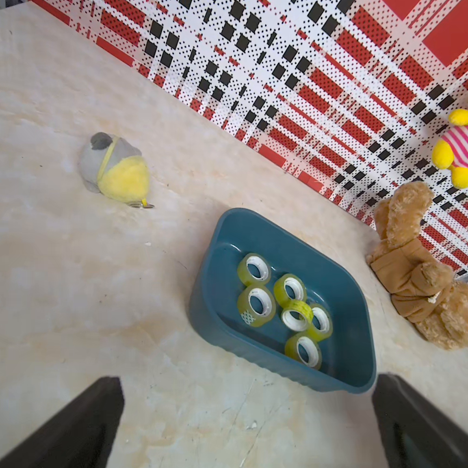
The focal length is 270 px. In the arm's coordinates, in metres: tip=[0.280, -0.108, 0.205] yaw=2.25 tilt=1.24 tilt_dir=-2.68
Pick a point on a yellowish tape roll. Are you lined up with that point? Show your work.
Yellowish tape roll: at (293, 347)
Where the gripper would land if it went straight down: (117, 445)
Gap right in the picture ≈ 0.183 m
Gap up in the picture ≈ 0.103 m
Picture right, in the arm's axes = (cos(yaw), sin(yaw)) = (cos(2.25), sin(2.25)) = (-0.628, 0.778)
Picture up, in the arm's axes = (-sin(yaw), cos(yaw)) = (-0.778, -0.628)
Move = gap right × picture right + gap up × picture up = 0.183 × (-0.628, 0.778) + 0.103 × (-0.778, -0.628) = (-0.195, 0.078) m
Goal = tip + move = (0.280, -0.108) + (-0.195, 0.078) = (0.085, -0.030) m
Length of the move = √((-0.195)² + 0.078²) = 0.210 m
Lined up (within 0.02 m)? 0.210 ≥ 0.02, so no
